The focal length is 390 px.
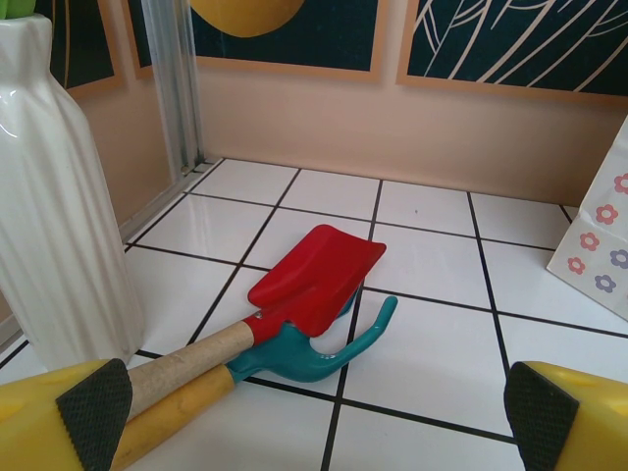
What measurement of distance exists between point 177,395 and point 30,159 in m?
0.127

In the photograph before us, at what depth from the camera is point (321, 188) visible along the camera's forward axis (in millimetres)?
437

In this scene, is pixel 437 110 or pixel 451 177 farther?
pixel 451 177

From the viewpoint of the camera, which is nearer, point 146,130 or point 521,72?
point 521,72

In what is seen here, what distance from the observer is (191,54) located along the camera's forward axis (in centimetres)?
47.4

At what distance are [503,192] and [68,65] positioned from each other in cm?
48.3

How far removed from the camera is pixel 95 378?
8.2 centimetres

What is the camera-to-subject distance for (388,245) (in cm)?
35.0

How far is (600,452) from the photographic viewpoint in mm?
65

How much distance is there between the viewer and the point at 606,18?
0.367m

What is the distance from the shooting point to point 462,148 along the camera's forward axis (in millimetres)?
461

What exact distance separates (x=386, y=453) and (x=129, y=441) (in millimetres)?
125

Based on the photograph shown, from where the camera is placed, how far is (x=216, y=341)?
0.702 feet

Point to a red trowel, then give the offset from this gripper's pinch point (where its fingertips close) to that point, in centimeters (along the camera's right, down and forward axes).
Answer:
(314, 280), offset (0.0, -0.5, 17.2)

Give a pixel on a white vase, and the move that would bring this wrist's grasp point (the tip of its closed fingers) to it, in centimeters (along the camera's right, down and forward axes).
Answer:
(59, 196), offset (-10.8, -5.1, 6.8)

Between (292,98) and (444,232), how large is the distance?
24.7 centimetres

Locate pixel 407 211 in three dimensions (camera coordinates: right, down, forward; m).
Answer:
(0.099, -0.027, 0.404)

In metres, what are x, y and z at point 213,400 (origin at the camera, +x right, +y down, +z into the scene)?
(-0.054, 0.089, 0.211)

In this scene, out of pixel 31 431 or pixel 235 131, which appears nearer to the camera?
pixel 31 431
